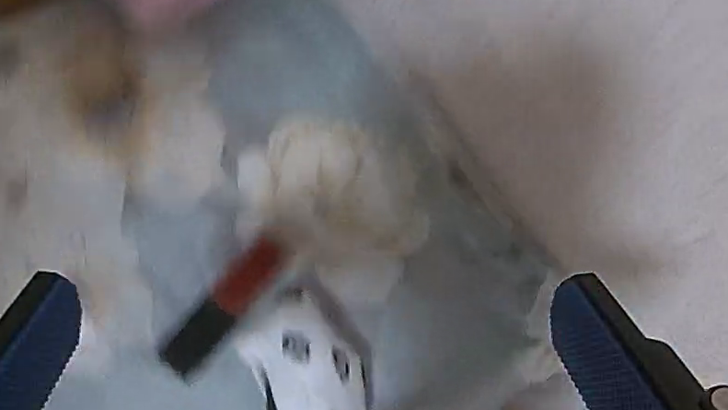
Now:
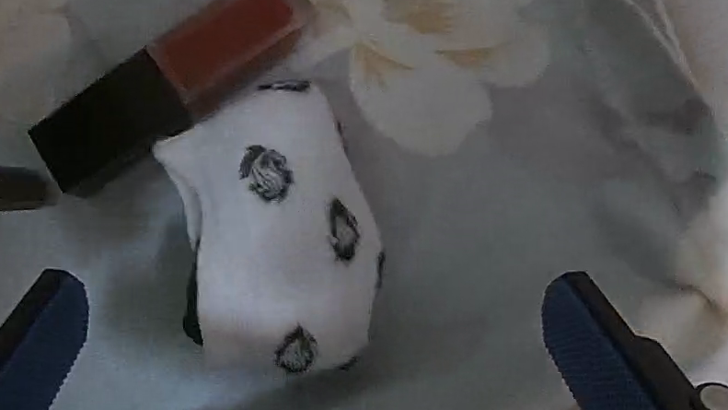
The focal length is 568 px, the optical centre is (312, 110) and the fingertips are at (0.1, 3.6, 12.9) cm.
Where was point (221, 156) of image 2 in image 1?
[269, 342]
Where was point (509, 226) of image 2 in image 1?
[426, 326]
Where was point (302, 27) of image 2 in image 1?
[287, 255]
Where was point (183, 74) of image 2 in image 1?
[231, 303]
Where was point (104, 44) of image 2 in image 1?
[171, 292]
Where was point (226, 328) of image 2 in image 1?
out of view
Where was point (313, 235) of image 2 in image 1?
[327, 367]
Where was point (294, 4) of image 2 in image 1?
[281, 245]
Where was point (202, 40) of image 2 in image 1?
[234, 280]
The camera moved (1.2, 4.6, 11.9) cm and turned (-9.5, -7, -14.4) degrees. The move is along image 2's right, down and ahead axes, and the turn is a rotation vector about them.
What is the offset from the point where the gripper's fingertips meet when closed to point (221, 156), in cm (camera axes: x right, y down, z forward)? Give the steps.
In image 1: (269, 342)
Lens distortion: too large to triangulate
Estimated depth ≈ 13.3 cm
Right of the camera = (x - centre x) × depth / focal length = (221 - 312) × 13.3 / 568 = -2.1 cm
Down from the camera = (y - centre y) × depth / focal length = (156 - 110) × 13.3 / 568 = 1.1 cm
From the fingertips = (right, down, depth) - fingertips = (-2.1, 1.1, 13.3) - (0.1, 3.6, 12.9) = (-2.2, -2.5, 0.4) cm
If I closed now, would that point be between the fingertips? no
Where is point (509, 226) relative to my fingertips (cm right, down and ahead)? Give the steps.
In image 1: (426, 326)
Lens distortion: large, but it mostly cancels out here
Corrected for the turn = (426, 326) rotated by (9.5, 7, 14.4) degrees = (447, 258)
Disparity in x = 447 - 509 = -62 px
Pixels from centre = 447 - 312 = 135 px
Depth = (focal length × move right - pixels from centre × move ahead) / disparity = (568 × 1.2 - 135 × 11.9) / (-62) = (681.6 - 1606.5) / (-62) = -924.9 / (-62) = 14.9 cm
Right of the camera ≈ 5.5 cm
Down from the camera ≈ 3.2 cm
From the fingertips = (right, down, depth) - fingertips = (5.5, 3.2, 14.9) - (0.1, 3.6, 12.9) = (5.4, -0.4, 2.0) cm
If I closed now, would that point be between the fingertips? no
